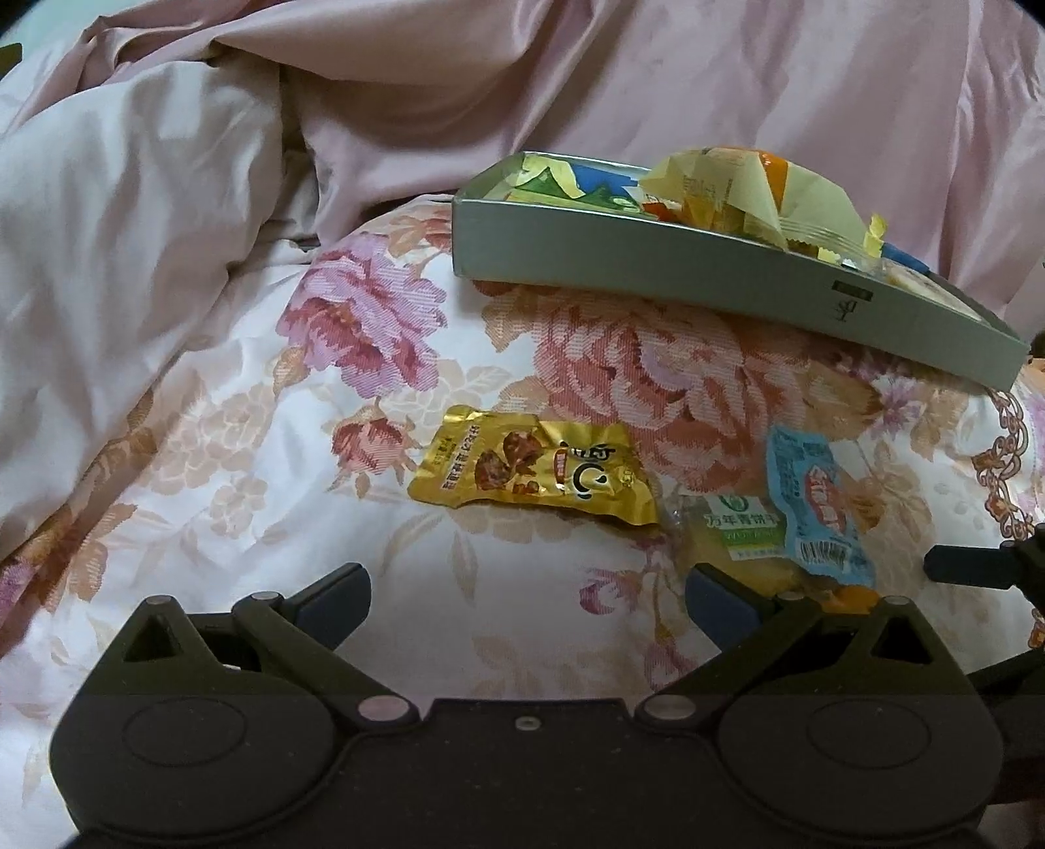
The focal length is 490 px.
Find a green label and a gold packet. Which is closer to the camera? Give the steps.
Green label: at (734, 533), depth ≈ 17.0 cm
Gold packet: at (532, 467), depth ≈ 20.7 cm
Depths: 17.0 < 20.7
Closer to the camera: green label
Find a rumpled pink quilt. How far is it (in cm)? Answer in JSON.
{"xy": [164, 196], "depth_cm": 17.4}
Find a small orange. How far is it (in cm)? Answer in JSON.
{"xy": [854, 595], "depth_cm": 15.4}
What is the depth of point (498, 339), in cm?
24.6
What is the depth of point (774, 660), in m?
0.07
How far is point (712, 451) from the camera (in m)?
0.23
